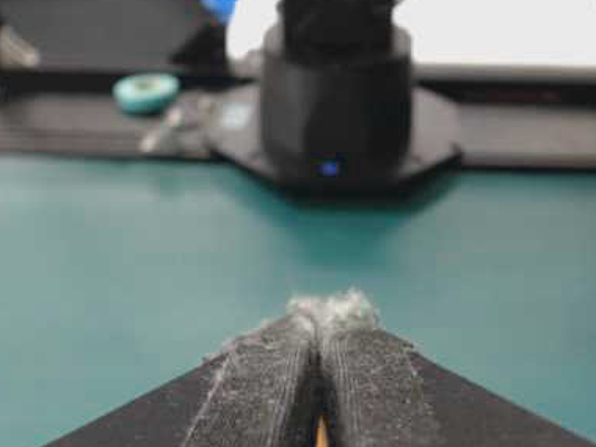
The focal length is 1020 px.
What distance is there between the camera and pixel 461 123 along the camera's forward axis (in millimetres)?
860

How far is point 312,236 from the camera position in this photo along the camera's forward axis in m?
0.732

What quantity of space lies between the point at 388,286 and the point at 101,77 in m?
0.383

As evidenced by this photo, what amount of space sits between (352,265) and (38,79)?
38.8cm

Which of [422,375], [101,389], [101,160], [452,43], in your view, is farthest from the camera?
[452,43]

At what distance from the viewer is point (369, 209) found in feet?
2.518

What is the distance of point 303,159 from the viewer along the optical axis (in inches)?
29.76

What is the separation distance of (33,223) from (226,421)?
2.198 ft

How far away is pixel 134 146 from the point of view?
2.738 feet

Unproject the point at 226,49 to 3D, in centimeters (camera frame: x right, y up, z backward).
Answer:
(-6.7, 16.4, -98.1)

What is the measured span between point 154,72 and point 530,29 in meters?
0.376

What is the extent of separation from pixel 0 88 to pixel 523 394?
22.60 inches

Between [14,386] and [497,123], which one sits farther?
[497,123]

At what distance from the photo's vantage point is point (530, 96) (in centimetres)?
91.3

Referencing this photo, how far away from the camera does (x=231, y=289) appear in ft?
2.208

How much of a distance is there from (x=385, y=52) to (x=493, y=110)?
0.192 metres

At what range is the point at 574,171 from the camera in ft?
2.666

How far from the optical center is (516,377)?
0.596m

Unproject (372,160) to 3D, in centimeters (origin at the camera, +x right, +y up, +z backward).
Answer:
(5.5, 4.6, -75.7)

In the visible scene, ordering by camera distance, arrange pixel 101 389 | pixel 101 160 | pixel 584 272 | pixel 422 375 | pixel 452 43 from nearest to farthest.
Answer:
pixel 422 375 → pixel 101 389 → pixel 584 272 → pixel 101 160 → pixel 452 43

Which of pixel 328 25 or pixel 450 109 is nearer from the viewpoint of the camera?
pixel 328 25

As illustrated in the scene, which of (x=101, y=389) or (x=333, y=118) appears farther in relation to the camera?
(x=333, y=118)

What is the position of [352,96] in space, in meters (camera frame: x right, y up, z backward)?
(0.038, 0.090, -0.727)
